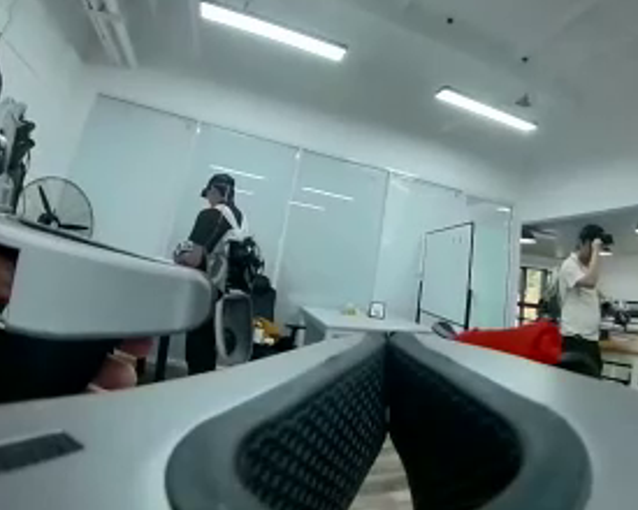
### Give me the depth of the surface at x=179, y=165. I need it in m. Format: JSON
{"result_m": 3.50}

### Estimate the camera's range to the surface at x=499, y=28. I need it in m. Format: JSON
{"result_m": 2.78}

### How far off is the surface at x=544, y=59 from whoever took this picture? I need it in m. Format: JSON
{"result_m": 3.02}

